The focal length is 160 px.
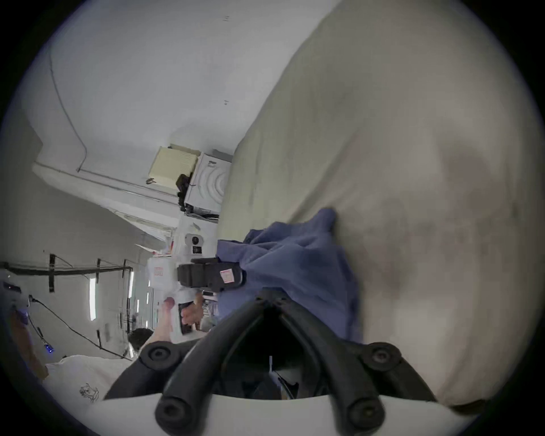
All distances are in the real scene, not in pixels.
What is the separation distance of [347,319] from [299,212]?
0.16 meters

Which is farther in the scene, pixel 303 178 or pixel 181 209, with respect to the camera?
pixel 181 209

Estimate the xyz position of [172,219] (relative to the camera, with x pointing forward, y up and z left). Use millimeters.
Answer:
(2054, -12, 1446)

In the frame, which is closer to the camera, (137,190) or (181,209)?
(181,209)

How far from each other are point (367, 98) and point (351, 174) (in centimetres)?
10.7

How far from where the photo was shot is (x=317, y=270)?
14.4cm

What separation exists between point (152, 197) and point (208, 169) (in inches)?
46.98

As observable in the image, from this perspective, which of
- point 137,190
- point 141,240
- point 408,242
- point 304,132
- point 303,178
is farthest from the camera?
point 141,240

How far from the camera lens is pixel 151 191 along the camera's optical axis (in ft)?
6.12

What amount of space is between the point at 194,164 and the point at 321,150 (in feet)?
5.32

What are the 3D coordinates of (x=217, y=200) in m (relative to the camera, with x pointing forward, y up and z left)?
(1.379, 0.157, 0.492)

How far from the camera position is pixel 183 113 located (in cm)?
106.7

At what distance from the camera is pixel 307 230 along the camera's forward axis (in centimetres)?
19.1

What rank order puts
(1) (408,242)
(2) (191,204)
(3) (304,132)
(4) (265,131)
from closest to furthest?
(1) (408,242) → (3) (304,132) → (4) (265,131) → (2) (191,204)

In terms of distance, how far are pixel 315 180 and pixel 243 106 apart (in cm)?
117.5

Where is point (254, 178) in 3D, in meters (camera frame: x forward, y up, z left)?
(0.509, 0.129, 0.058)

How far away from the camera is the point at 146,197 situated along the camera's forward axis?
1834 millimetres

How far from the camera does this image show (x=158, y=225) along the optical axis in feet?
9.11

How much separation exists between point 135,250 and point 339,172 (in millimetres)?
5923

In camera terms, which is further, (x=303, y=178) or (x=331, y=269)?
(x=303, y=178)

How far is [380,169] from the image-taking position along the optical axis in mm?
123

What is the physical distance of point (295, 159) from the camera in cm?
28.1

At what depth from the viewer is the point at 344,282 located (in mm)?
128
